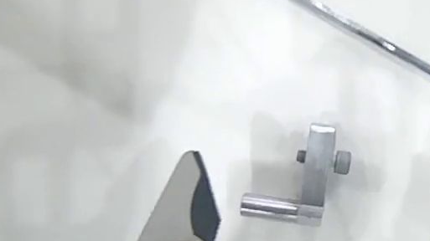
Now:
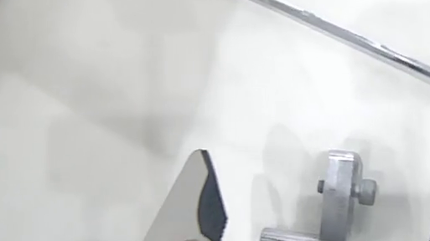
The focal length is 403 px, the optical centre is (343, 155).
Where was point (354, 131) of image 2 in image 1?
[327, 102]
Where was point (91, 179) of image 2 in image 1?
[56, 140]
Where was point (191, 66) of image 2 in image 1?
[166, 30]
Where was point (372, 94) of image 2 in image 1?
[347, 71]
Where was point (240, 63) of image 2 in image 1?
[218, 30]
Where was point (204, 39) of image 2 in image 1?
[181, 3]
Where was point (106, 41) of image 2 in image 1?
out of view
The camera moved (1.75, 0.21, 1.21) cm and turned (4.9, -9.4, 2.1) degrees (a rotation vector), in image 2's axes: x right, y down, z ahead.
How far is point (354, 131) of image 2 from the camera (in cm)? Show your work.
Same point in image 1: (327, 102)
Lens distortion: small
Without the rotation = (327, 102) rotated by (-4.9, 9.4, -2.1) degrees = (392, 136)
Parallax in x = 392 - 354 = 38 px
Pixels from centre = 392 - 343 = 49 px
Depth = (focal length * move right - pixels from centre * move ahead) / parallax = (403 * 1.75 - 49 * 1.21) / 38 = (705.25 - 59.29) / 38 = 645.96 / 38 = 17.0 cm
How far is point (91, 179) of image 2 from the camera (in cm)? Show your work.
Same point in image 1: (56, 140)
Lens distortion: too large to triangulate
Depth: about 18.0 cm
